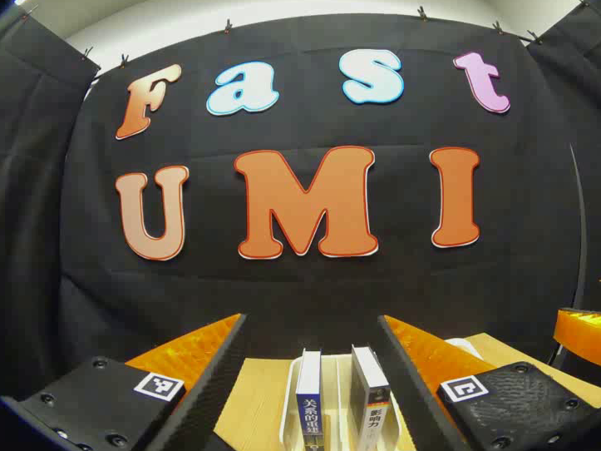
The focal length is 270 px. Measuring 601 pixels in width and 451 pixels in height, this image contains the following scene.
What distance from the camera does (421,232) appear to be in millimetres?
684

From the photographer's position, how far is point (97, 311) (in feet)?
2.643

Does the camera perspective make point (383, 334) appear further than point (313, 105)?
No

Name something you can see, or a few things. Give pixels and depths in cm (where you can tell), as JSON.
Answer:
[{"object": "pale wooden tabletop", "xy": [256, 417]}, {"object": "dark blue upright book", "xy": [308, 406], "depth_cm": 28.3}, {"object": "white-and-black upright book", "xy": [369, 402], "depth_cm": 27.8}]

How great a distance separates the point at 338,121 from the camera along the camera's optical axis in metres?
0.687

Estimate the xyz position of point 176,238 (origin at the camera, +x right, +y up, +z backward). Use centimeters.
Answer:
(-38.4, -4.8, -76.0)

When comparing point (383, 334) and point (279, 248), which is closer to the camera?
point (383, 334)

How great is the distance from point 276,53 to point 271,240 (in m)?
0.689

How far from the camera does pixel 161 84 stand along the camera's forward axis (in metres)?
0.752

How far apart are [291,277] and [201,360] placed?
64.5cm

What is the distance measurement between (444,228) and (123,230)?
3.389 ft

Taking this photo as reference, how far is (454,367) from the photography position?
0.267 feet

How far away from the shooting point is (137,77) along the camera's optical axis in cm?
75.5

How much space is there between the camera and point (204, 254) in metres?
0.753

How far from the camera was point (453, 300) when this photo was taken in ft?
2.281

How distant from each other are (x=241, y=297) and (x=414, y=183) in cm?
62.6

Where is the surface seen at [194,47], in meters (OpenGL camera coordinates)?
(-0.413, 0.761, -0.738)

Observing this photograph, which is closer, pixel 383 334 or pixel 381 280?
pixel 383 334
